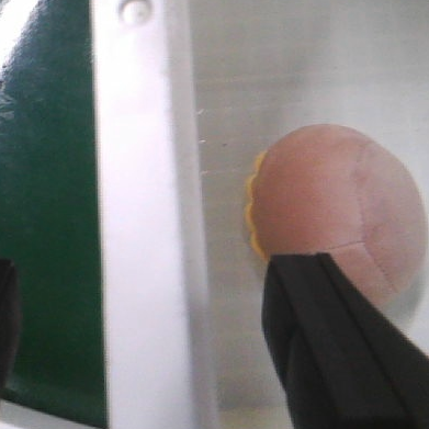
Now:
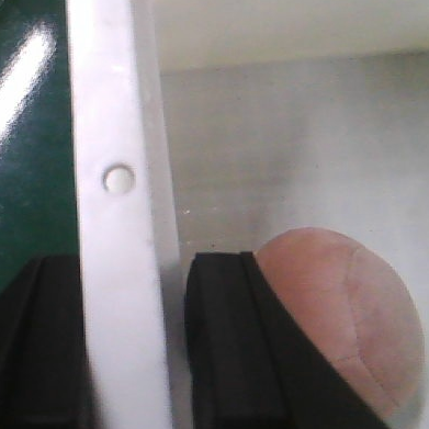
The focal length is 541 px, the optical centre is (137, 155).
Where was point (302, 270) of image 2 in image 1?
[315, 163]
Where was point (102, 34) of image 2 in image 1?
out of view
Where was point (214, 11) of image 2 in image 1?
out of view
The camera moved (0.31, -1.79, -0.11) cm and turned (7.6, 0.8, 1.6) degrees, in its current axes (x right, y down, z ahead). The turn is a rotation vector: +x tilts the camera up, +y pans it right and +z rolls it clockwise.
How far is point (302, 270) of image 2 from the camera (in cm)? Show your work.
Match in image 1: (315, 163)
Lens distortion: small
With the camera's turn undone = (315, 163) rotated by (-7.6, -0.8, -1.6) degrees = (310, 230)
Parallax in y = 230 - 270 = -40 px
Pixels from centre = 230 - 155 = 75 px
Depth = (focal length * move down - pixels from centre * move ahead) / parallax = (541 * (-1.79) - 75 * (-0.11)) / (-40) = (-968.39 - (-8.25)) / (-40) = -960.14 / (-40) = 24.0 cm
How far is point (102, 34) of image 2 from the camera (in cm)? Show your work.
Match in image 1: out of view, so can't triangulate
Depth by eye ≈ 10.6 cm
